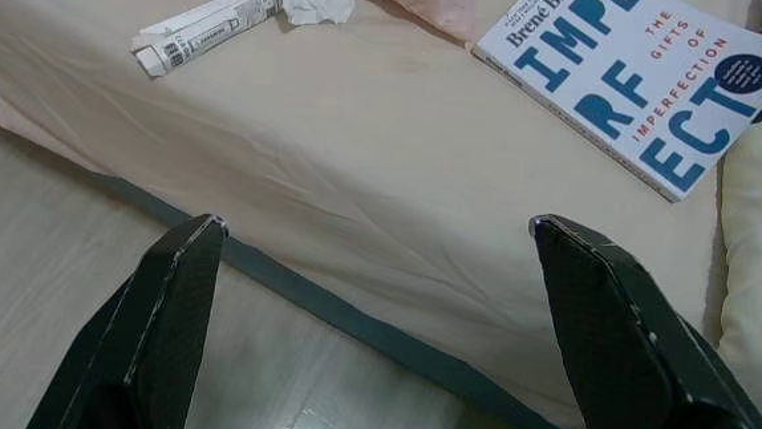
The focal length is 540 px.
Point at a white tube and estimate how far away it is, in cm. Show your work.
Position in the image: (259, 3)
Opposite edges: (200, 8), (218, 44)
Apparent span = √((218 − 200)² + (44 − 8)²) = 40 px
Real span ≈ 3.3 cm
Distance = focal length × real span / apparent span = 540 × 3.3 / 40 = 44.5 cm
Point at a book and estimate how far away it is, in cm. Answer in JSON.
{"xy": [651, 76], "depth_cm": 44.7}
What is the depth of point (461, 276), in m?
0.400
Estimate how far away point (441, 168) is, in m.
0.408
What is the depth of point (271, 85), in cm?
42.5
